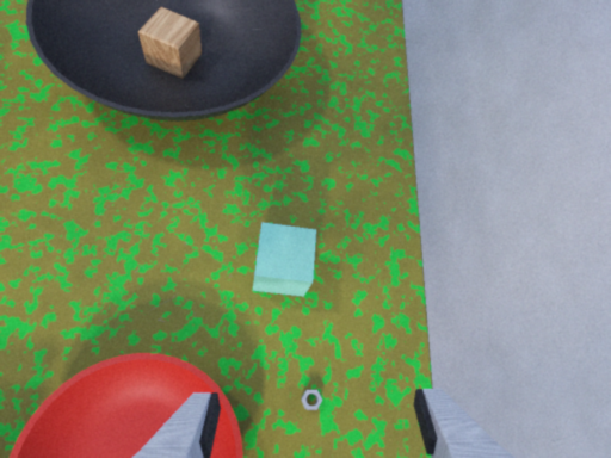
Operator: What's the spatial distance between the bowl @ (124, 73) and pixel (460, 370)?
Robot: 83.1 cm
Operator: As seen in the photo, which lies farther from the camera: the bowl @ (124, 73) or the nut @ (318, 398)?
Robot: the bowl
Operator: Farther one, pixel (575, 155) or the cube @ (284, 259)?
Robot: pixel (575, 155)
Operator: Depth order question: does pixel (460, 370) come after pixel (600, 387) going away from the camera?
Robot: yep
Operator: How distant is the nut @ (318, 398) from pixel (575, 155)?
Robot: 59.1 cm
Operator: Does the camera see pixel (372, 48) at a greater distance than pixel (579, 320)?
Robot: nope
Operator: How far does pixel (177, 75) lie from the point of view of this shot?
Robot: 27.9 cm
